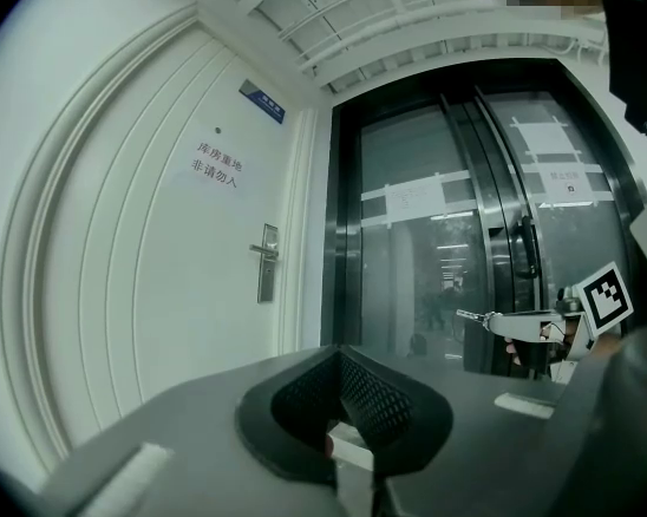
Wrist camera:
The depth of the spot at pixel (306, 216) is 89.2 centimetres.
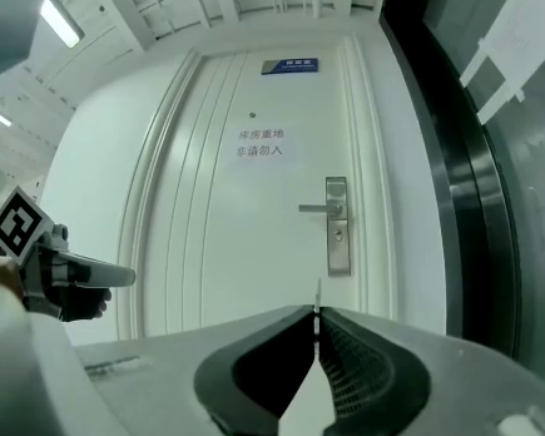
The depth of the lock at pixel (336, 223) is 57.4 centimetres.
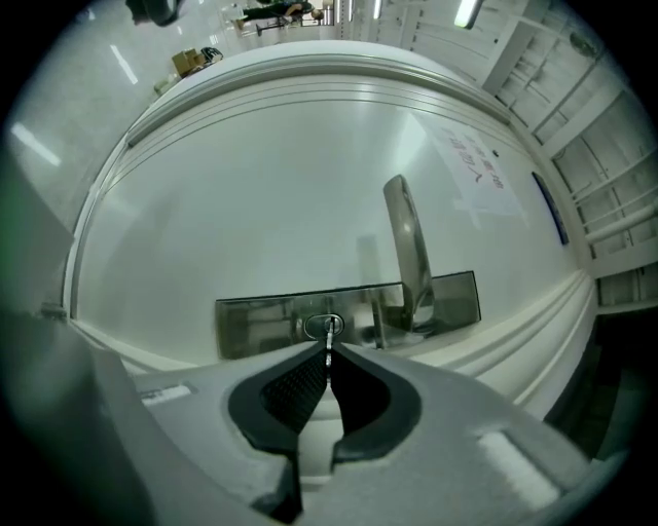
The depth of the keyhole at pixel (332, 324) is 14.1 centimetres.
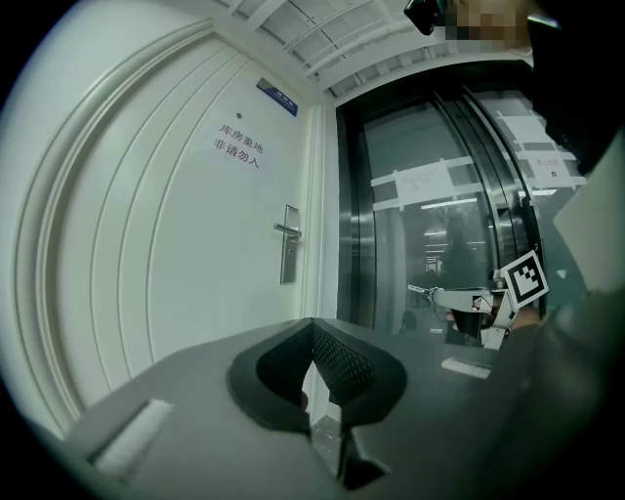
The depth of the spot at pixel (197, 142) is 34.2 centimetres.
